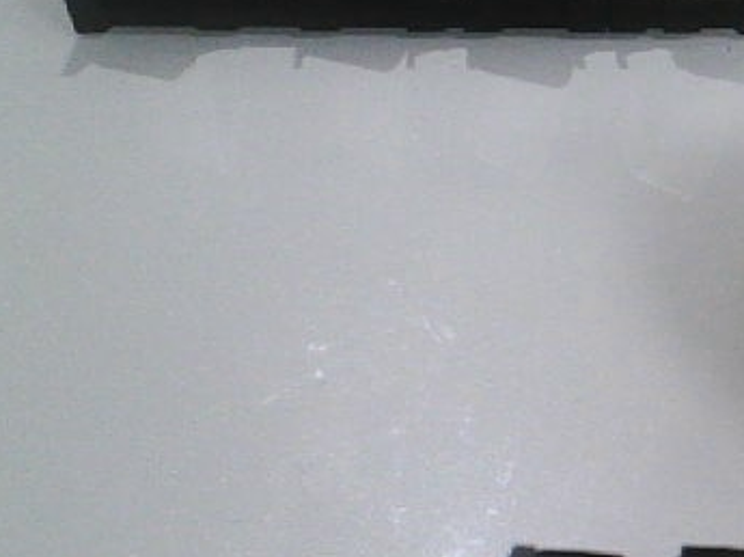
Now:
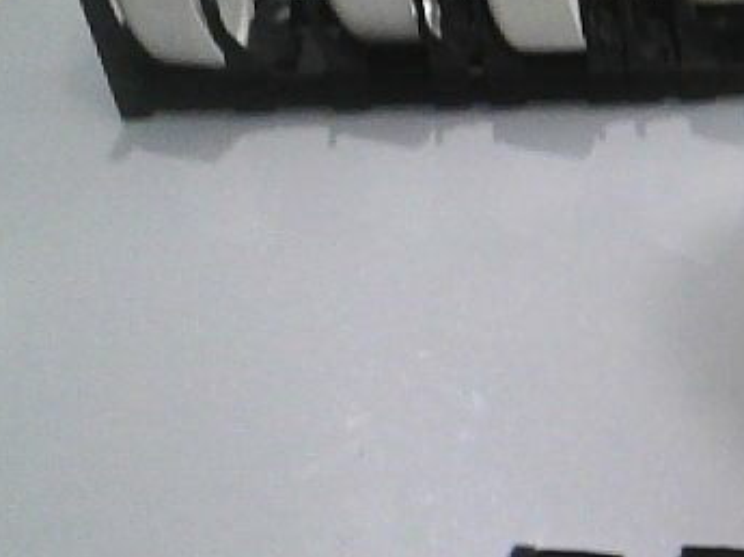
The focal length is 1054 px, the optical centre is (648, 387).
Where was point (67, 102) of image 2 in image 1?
[21, 15]
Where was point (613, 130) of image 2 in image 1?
[593, 59]
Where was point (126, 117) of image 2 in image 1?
[80, 31]
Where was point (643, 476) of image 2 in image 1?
[616, 414]
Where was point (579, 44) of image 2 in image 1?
out of view
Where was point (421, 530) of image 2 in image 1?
[385, 465]
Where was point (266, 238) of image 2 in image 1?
[227, 161]
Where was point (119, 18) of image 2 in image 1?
out of view
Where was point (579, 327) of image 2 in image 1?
[552, 261]
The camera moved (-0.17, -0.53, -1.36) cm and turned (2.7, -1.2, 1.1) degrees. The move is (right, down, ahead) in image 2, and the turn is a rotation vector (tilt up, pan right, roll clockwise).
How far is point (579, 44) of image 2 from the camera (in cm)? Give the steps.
Match in image 1: out of view, so can't triangulate
Depth ≈ 64.1 cm
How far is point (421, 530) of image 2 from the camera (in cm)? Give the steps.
Match in image 1: (385, 465)
Lens distortion: small
Without the rotation = (385, 465) rotated by (-2.7, 1.2, -1.1) degrees = (409, 519)
Parallax in x = 409 − 421 = -12 px
Pixels from centre = 409 − 648 = -239 px
Depth = (focal length × move right − pixels from centre × move ahead) / parallax = (1054 × (-0.17) − (-239) × (-1.36)) / (-12) = (-179.18 − 325.04) / (-12) = -504.22 / (-12) = 42.0 cm
